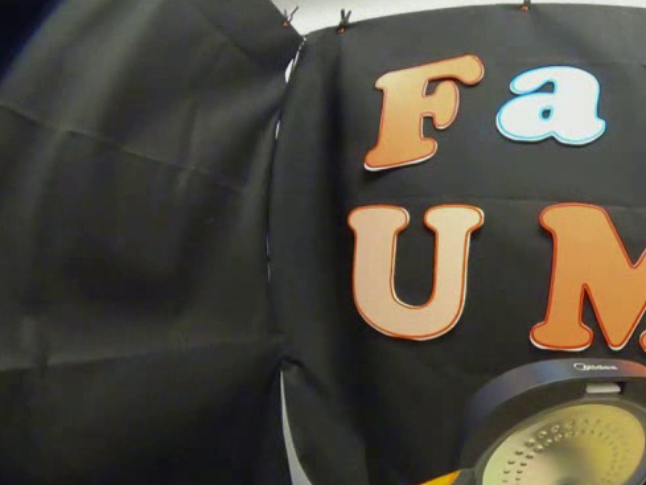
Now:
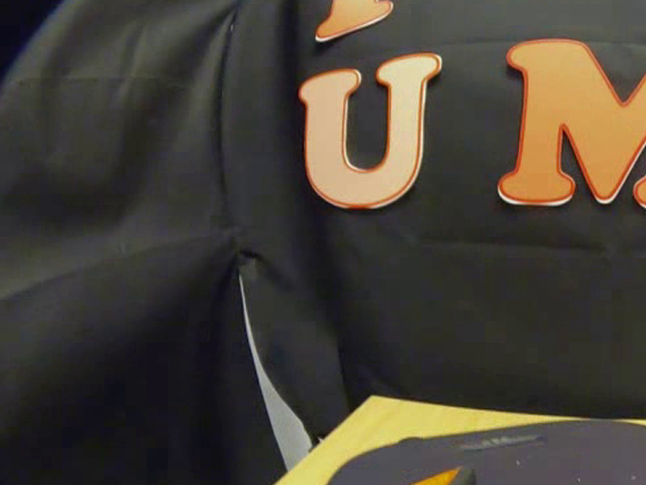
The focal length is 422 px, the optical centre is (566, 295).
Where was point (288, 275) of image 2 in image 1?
[326, 382]
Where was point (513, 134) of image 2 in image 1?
[543, 289]
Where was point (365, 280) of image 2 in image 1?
[404, 397]
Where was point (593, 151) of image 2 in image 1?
[608, 306]
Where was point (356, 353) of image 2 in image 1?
[386, 459]
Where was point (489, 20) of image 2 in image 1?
[523, 176]
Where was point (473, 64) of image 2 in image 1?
[510, 219]
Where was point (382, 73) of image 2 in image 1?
[429, 217]
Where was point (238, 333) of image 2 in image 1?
[276, 430]
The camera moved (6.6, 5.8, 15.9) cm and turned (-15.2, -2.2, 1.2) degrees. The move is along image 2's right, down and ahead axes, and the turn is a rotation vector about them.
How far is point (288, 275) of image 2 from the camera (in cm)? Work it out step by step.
Same point in image 1: (326, 382)
Lens distortion: too large to triangulate
Estimated depth ≈ 78.1 cm
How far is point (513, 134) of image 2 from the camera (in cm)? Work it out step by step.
Same point in image 1: (543, 289)
Lens distortion: too large to triangulate
Estimated depth ≈ 61.3 cm
